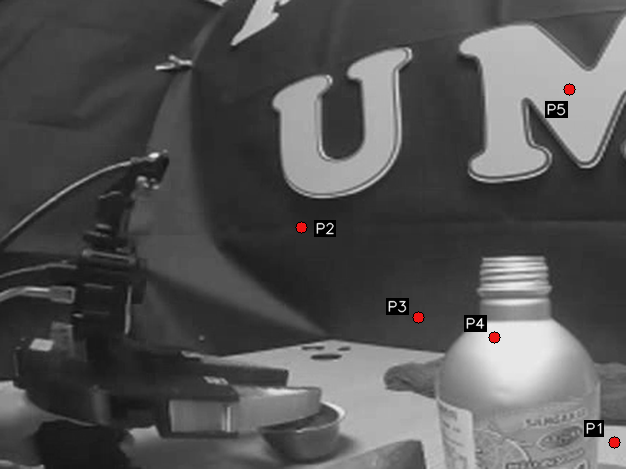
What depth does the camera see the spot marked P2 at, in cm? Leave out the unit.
83.1
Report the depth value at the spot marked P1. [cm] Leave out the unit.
25.7
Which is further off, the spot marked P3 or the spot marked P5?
spot marked P3
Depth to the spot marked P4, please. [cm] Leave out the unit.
15.5
